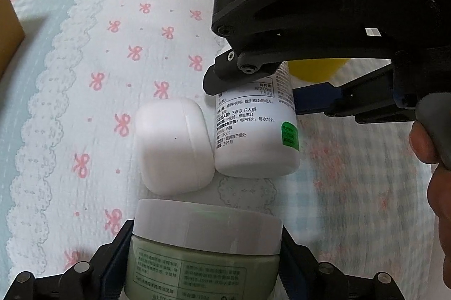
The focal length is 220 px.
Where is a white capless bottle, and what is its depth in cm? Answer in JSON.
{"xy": [254, 136], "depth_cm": 10.8}
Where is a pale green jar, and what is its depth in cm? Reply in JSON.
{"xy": [204, 281], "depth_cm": 6.9}
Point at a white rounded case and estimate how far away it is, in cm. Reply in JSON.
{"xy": [174, 146], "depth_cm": 11.9}
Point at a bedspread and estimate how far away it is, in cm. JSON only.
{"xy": [80, 57], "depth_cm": 13.5}
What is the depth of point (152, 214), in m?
0.08
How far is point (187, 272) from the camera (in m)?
0.07
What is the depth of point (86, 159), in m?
0.12
